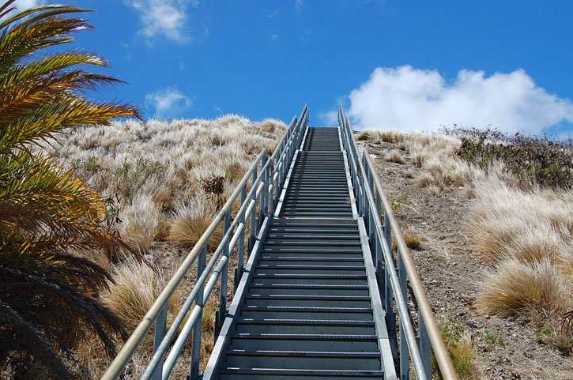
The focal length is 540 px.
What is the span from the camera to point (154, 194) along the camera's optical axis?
42.2 feet

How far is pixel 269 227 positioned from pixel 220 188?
3021mm

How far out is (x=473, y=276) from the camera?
8.54 metres

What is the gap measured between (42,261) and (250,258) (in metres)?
3.24

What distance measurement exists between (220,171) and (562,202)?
28.8 feet

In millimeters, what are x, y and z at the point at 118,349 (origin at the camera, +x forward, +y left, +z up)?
(6715, 2096, -1996)

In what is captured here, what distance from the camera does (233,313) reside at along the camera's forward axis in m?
6.22

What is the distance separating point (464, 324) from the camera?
705cm

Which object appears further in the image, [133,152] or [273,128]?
[273,128]

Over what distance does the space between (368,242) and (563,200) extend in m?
6.18

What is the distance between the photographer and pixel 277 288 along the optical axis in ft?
23.7

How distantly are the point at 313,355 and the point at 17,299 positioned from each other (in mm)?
2924

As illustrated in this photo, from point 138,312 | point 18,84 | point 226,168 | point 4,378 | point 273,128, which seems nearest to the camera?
point 18,84

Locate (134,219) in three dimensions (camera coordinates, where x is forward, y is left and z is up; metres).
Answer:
(10.53, 2.99, -0.58)

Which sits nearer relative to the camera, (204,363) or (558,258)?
(204,363)

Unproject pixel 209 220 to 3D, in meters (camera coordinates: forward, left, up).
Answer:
(10.59, 1.53, -0.61)

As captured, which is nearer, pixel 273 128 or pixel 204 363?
pixel 204 363

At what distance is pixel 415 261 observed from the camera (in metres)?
9.26

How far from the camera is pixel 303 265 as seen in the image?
7.91m

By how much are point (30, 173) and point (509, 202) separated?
9.37 meters

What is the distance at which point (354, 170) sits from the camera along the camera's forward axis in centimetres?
1260

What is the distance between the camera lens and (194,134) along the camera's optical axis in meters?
24.6

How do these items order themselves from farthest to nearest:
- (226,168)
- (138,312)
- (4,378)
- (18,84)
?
(226,168), (138,312), (4,378), (18,84)
